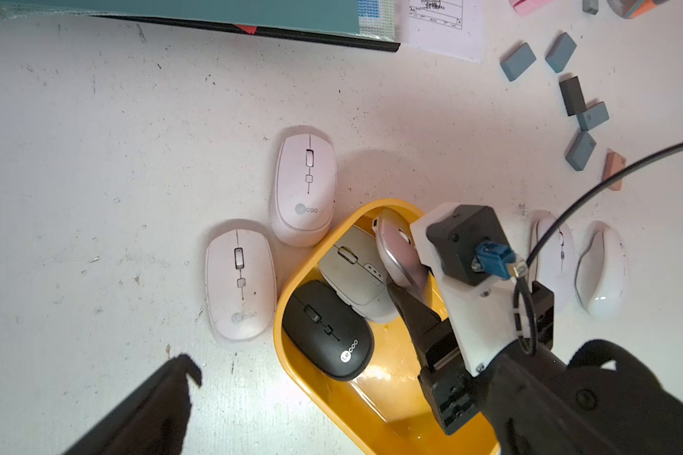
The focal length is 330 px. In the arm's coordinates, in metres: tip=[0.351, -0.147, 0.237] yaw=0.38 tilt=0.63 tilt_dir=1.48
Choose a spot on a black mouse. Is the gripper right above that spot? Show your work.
Black mouse: pixel (325, 330)
Spot straight below the gripper: (265, 277)
Error right in the picture ≈ 0.054 m
Error up in the picture ≈ -0.046 m
Picture right, in the arm's axes = (cos(yaw), sin(yaw)) = (cos(0.38), sin(0.38)) = (0.929, 0.371)
Picture up, in the arm's axes = (-sin(yaw), cos(yaw)) = (-0.371, 0.929)
Move = error right × picture right + error up × picture up = 0.054 × (0.929, 0.371) + (-0.046) × (-0.371, 0.929) = (0.067, -0.023) m
New position = tip + move = (0.351, -0.147) + (0.067, -0.023) = (0.418, -0.170) m
Length of the move = √(0.067² + (-0.023)²) = 0.071 m
Lined up (within 0.02 m)? 0.071 ≥ 0.02, so no
